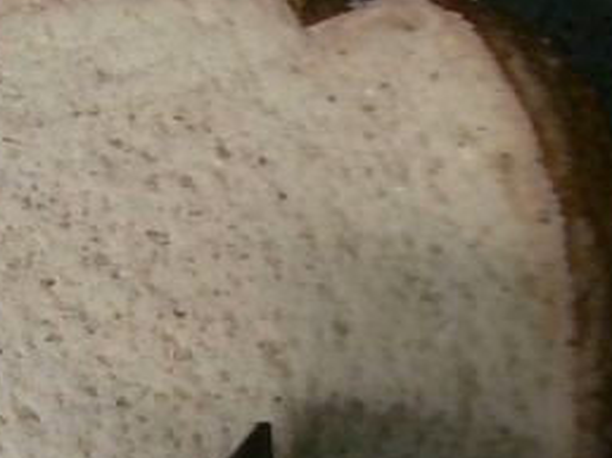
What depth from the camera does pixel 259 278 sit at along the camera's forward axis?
4.06 inches

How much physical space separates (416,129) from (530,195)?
1.3 cm

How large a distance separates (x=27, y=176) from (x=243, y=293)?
41mm

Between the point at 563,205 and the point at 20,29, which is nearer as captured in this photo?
the point at 563,205

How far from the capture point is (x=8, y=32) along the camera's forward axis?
12.8 cm

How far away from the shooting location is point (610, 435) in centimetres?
7.8

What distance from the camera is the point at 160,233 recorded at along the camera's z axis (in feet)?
0.370

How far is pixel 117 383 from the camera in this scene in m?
0.121

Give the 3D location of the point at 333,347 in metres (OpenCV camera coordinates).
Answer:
(0.003, 0.012, 0.097)

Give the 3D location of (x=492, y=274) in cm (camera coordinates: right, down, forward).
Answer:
(1.6, 0.4, 8.2)

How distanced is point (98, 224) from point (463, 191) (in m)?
0.055

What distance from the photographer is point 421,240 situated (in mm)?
87

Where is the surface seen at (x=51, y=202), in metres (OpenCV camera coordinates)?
(-0.033, -0.003, 0.126)

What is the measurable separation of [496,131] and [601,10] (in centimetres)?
4.3

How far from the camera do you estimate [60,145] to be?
0.124m

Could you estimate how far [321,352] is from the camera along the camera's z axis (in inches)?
3.85

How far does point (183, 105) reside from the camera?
0.353ft

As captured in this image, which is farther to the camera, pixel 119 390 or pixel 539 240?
pixel 119 390

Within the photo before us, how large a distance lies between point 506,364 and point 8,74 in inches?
3.20

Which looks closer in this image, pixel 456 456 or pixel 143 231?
pixel 456 456
